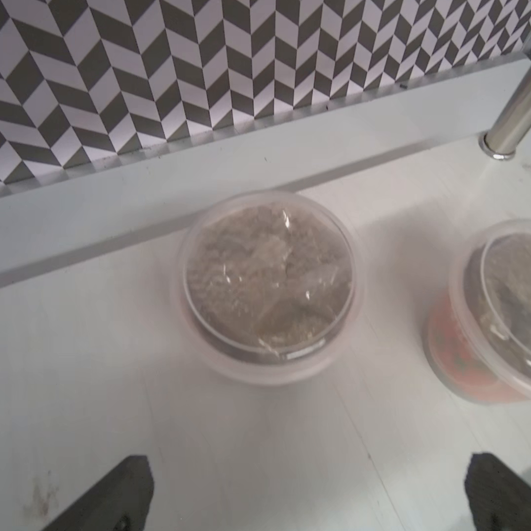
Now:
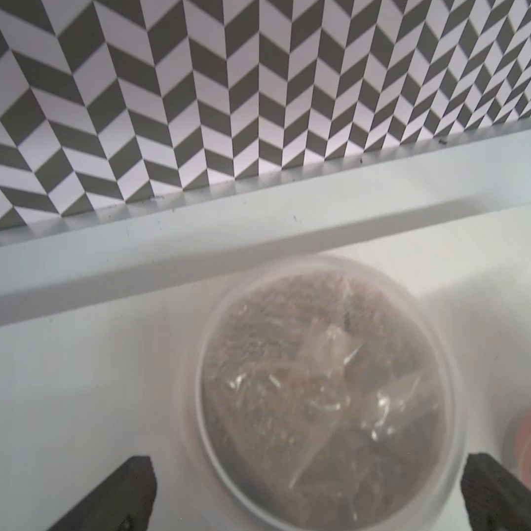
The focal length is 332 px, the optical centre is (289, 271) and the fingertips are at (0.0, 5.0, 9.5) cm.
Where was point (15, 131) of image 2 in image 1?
[19, 90]
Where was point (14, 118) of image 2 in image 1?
[18, 80]
